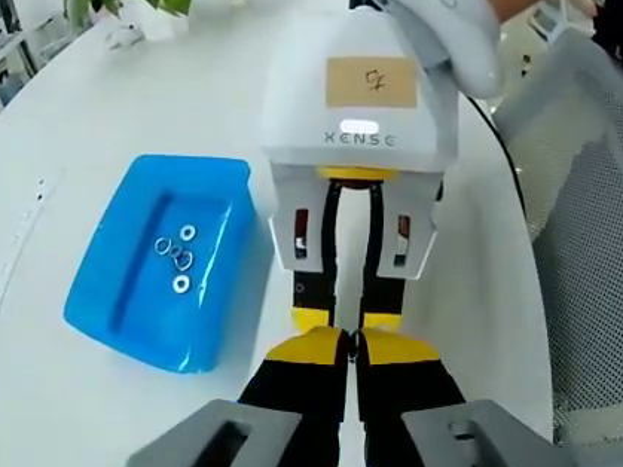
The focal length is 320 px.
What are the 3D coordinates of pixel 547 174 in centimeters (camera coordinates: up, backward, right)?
(5.6, -26.9, 25.8)

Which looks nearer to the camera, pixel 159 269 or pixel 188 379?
pixel 188 379

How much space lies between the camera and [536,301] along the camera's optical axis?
21.0 cm

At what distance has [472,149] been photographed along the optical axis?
30.4 centimetres

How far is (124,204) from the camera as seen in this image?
9.67 inches

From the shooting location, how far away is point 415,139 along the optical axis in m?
0.079

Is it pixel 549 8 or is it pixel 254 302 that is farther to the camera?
pixel 549 8

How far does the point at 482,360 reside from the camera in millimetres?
195

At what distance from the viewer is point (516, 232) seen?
0.246m

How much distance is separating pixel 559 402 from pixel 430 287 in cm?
16.4

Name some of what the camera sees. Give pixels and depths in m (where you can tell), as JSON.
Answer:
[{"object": "mesh chair", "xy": [611, 277]}, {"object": "container", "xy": [122, 305], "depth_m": 0.236}]

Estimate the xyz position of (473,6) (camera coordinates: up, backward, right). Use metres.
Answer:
(0.063, -0.062, 0.044)

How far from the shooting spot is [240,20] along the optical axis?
1.804ft

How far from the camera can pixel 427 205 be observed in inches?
5.77

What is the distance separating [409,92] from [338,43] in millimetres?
26

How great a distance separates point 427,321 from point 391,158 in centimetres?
17.3

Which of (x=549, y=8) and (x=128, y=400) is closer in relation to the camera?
(x=128, y=400)

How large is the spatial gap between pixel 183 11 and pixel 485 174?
0.581 m
